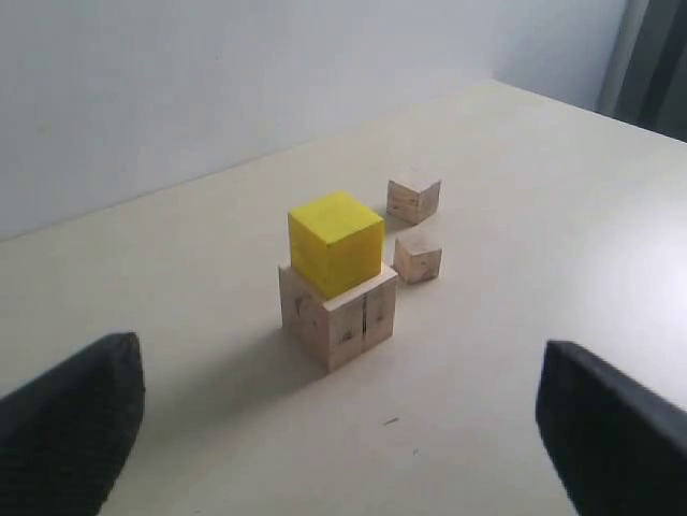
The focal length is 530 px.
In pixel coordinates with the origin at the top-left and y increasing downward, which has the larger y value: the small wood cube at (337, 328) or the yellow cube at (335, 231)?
the small wood cube
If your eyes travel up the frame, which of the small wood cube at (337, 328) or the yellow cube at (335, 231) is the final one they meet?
the yellow cube
